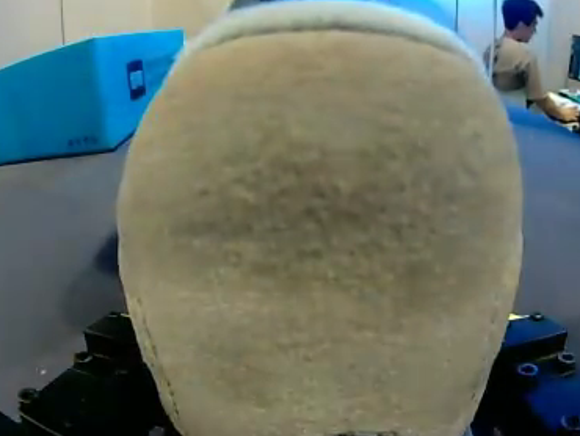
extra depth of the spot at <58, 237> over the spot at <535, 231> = 3.0cm
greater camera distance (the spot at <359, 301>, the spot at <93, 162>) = The spot at <93, 162>
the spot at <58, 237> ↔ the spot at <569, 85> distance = 296.1cm
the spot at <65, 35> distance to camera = 175.7cm
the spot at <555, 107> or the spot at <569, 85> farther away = The spot at <569, 85>
